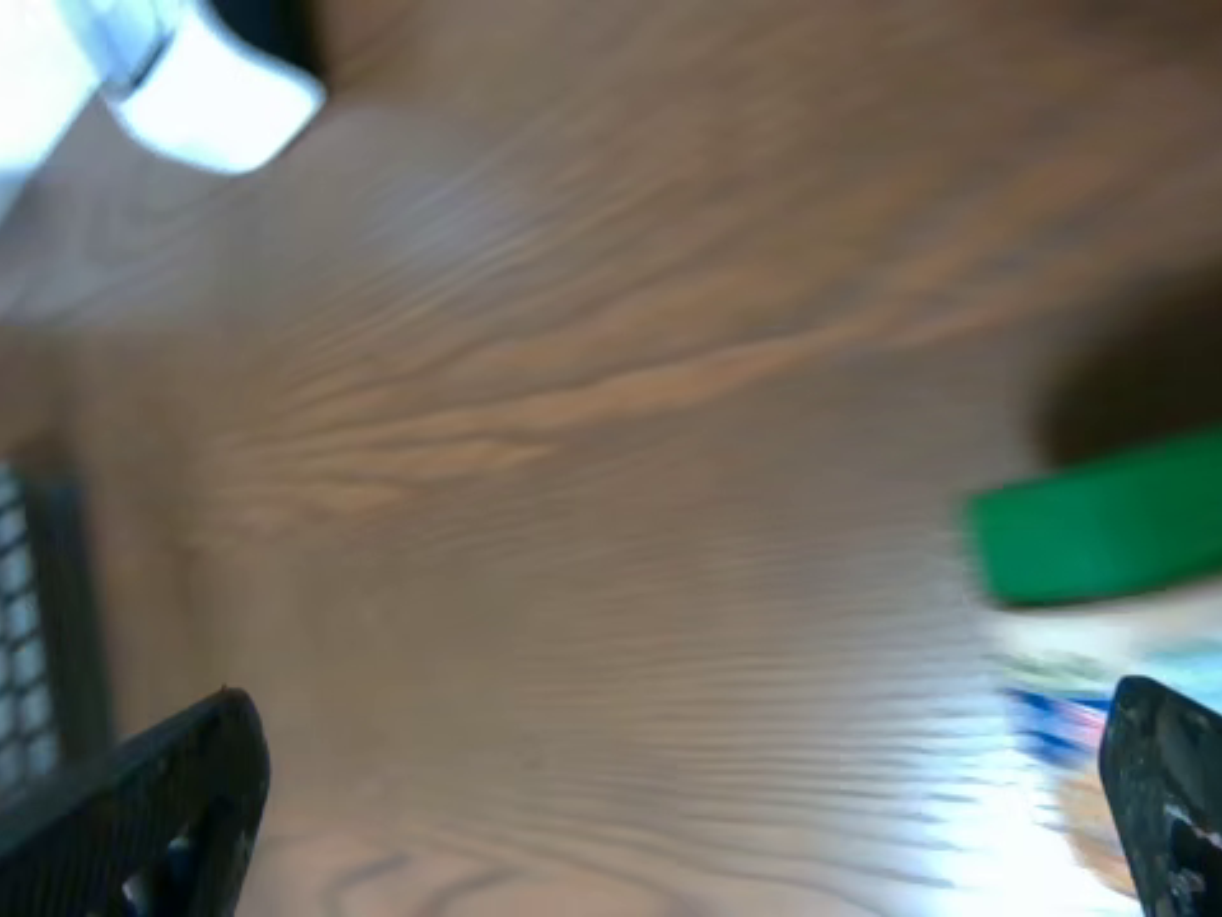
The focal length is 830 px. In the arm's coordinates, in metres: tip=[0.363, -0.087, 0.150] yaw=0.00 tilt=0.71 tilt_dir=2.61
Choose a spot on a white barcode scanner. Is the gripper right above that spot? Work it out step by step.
White barcode scanner: pixel (204, 62)
Going straight down, the gripper lands at: (967, 579)
Offset right in the image ≈ -0.338 m
Offset up in the image ≈ 0.184 m
Image right, in the arm's axes = (cos(yaw), sin(yaw)) = (cos(0.00), sin(0.00)) = (1.000, 0.000)
Image up, in the arm's axes = (-sin(yaw), cos(yaw)) = (0.000, 1.000)
Move = offset right * image right + offset up * image up = -0.338 * (1.000, 0.000) + 0.184 * (0.000, 1.000) = (-0.338, 0.184) m
Target = tip + move = (0.363, -0.087) + (-0.338, 0.184) = (0.025, 0.097) m
Length of the move = sqrt((-0.338)^2 + 0.184^2) = 0.385 m
Lined up (within 0.02 m)? 0.385 >= 0.02, so no
